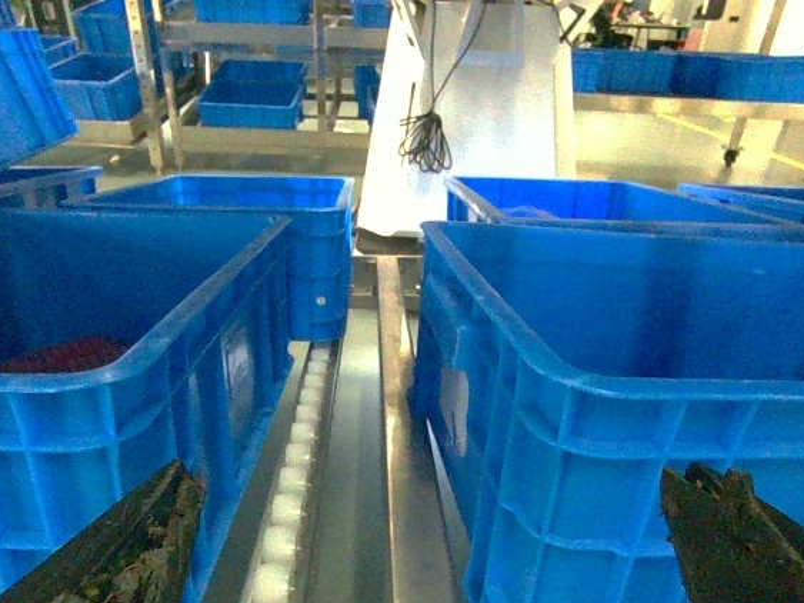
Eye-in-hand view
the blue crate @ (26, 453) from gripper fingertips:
189 millimetres
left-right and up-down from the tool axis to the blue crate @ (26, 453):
147 millimetres left; 73 millimetres down
